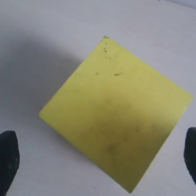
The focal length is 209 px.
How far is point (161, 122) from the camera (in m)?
0.106
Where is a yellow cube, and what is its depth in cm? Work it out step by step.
Location: (116, 109)
Edge pixels: (74, 71), (162, 145)
Apparent size = √((162 - 74)² + (145 - 71)²) = 115 px
Physical size ≈ 5.8 cm
Depth = focal length · physical size / apparent size = 209 · 5.8 / 115 = 10.5 cm
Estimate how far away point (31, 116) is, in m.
0.164
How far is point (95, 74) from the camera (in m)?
0.112
